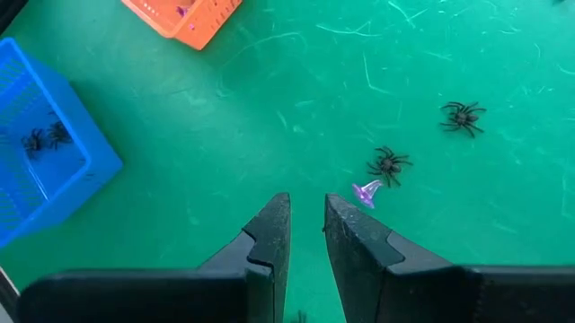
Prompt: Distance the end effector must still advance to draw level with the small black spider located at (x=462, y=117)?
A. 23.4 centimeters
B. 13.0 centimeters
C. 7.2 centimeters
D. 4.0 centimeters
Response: B. 13.0 centimeters

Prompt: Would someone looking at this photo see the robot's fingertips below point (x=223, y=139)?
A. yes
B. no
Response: A. yes

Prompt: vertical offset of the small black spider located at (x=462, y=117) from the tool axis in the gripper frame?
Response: up 0.7 centimeters

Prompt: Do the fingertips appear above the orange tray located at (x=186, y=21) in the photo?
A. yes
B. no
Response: B. no

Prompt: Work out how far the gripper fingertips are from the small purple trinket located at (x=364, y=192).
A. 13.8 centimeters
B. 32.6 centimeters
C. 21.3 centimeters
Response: A. 13.8 centimeters

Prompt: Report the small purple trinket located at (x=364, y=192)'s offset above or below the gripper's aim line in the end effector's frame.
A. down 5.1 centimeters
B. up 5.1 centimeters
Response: A. down 5.1 centimeters

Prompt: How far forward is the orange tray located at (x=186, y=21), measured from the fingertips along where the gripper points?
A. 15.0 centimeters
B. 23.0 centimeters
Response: A. 15.0 centimeters

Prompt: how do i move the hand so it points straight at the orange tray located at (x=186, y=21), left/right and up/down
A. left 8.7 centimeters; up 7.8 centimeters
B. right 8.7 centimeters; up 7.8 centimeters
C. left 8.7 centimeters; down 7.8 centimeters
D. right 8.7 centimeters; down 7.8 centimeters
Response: A. left 8.7 centimeters; up 7.8 centimeters

